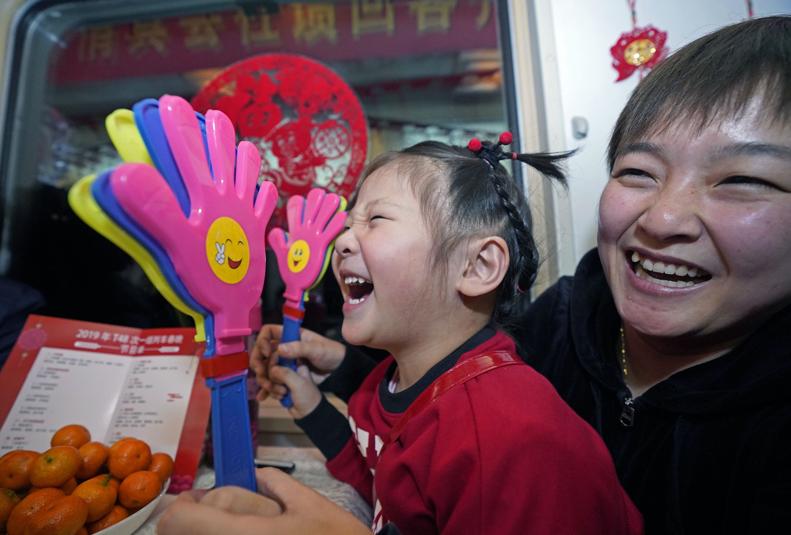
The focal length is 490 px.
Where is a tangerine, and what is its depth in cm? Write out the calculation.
Pixel: (55, 466)
Edges: (30, 481), (79, 452)
Size in pixels = sqrt((79 - 30)**2 + (481 - 452)**2) = 57 px
Actual size ~ 4.3 cm
Depth = focal length * actual size / size in pixels = 490 * 4.3 / 57 = 37.0 cm
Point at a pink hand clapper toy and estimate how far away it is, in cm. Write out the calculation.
Pixel: (211, 256)
Edges: (186, 101), (246, 487)
Size in pixels = sqrt((246 - 186)**2 + (487 - 101)**2) = 391 px
Actual size ~ 24.5 cm
Depth = focal length * actual size / size in pixels = 490 * 24.5 / 391 = 30.7 cm
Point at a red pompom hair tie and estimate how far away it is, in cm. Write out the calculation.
Pixel: (492, 150)
Edges: (467, 148), (515, 152)
Size in pixels = sqrt((515 - 467)**2 + (152 - 148)**2) = 48 px
Actual size ~ 4.3 cm
Depth = focal length * actual size / size in pixels = 490 * 4.3 / 48 = 43.9 cm
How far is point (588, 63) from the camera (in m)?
0.593
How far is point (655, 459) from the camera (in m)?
0.361
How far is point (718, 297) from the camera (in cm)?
33.0
